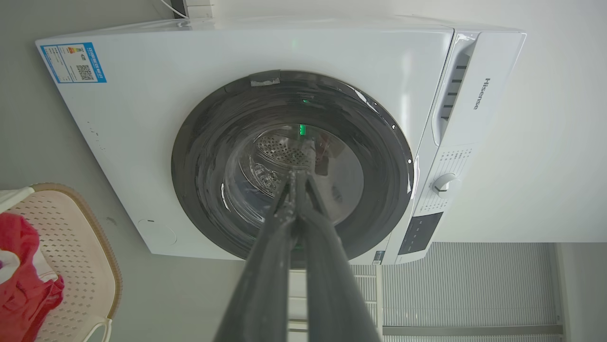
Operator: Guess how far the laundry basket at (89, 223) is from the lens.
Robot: 39.1 centimeters
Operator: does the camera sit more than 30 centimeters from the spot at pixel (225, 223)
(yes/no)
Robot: yes
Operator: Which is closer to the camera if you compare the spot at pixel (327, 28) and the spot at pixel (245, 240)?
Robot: the spot at pixel (327, 28)
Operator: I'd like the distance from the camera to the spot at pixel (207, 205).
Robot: 52.5 centimeters
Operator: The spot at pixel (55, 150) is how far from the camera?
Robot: 46.9 centimeters
